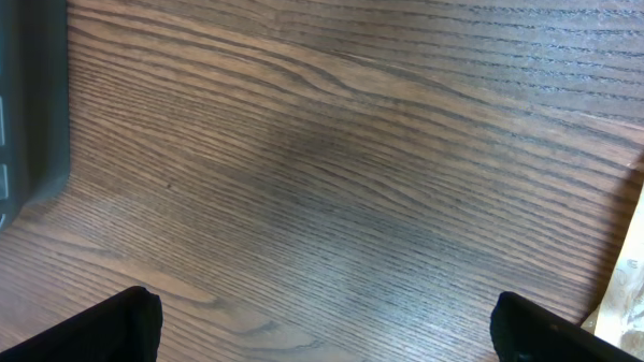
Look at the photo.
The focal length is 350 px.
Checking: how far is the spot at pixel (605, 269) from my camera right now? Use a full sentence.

From the viewpoint of this photo, the spot at pixel (605, 269) is 15.7 cm away.

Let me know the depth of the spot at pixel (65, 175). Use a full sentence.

From the lens, the spot at pixel (65, 175) is about 23.6 cm away.

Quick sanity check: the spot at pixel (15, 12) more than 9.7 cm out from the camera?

yes

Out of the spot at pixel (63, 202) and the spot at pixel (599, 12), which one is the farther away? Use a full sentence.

Between the spot at pixel (63, 202) and the spot at pixel (599, 12), the more distant from the lens is the spot at pixel (63, 202).

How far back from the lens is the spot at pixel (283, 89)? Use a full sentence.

In this image, the depth of the spot at pixel (283, 89) is roughly 17.9 cm.

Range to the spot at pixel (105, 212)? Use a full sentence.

In camera coordinates, the spot at pixel (105, 212) has a depth of 23.8 cm.

